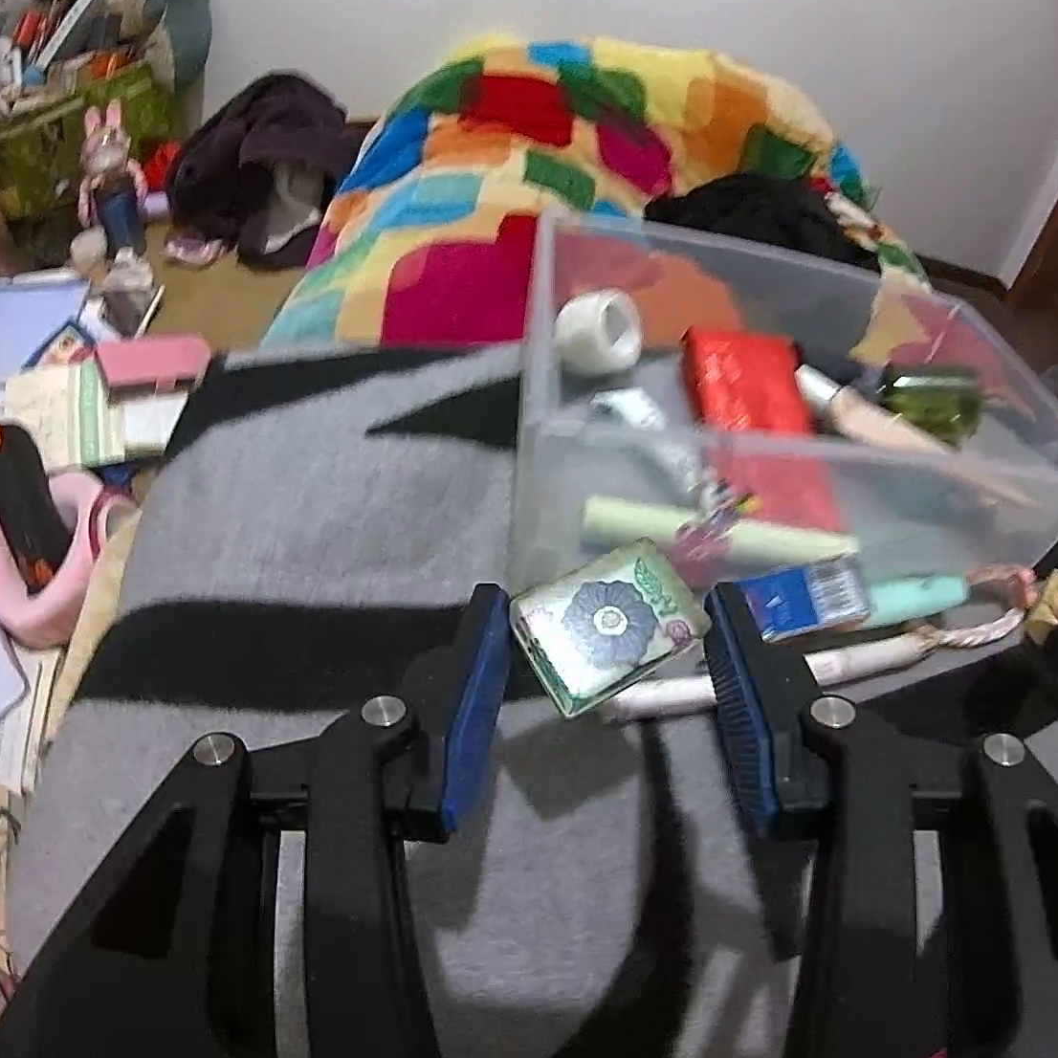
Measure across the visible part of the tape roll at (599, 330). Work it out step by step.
Actual size ~ 4.3 cm
Edge pixels: (598, 291), (598, 382)
Size in the image = 382 - 291 = 91 px
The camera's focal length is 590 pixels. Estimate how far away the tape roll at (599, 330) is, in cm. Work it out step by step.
Distance from the camera = focal length * actual size / size in the image = 590 * 4.3 / 91 = 27.9 cm
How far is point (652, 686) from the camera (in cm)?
16.7
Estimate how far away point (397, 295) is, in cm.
41.7
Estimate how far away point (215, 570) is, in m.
0.16
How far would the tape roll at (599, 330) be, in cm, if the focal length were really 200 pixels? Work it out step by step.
Distance from the camera = focal length * actual size / size in the image = 200 * 4.3 / 91 = 9.5 cm
